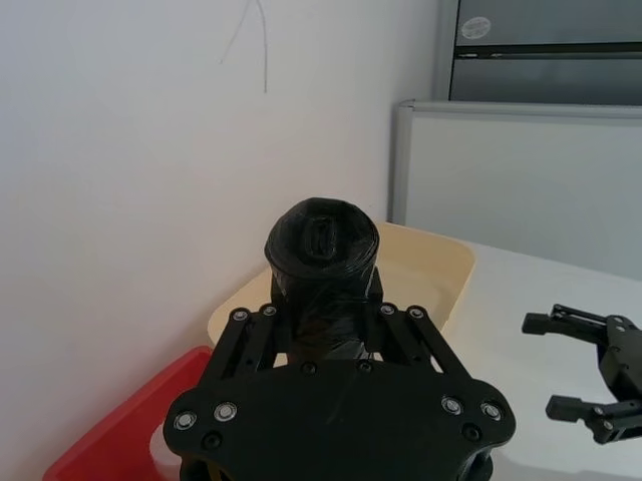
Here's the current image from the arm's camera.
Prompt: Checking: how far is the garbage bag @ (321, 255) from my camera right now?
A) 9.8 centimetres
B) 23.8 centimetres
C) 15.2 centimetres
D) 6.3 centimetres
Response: C

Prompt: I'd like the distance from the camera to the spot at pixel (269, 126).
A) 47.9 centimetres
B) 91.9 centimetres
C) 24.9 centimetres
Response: A

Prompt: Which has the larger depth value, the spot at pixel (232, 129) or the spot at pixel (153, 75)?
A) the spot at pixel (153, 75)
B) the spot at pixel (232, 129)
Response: B

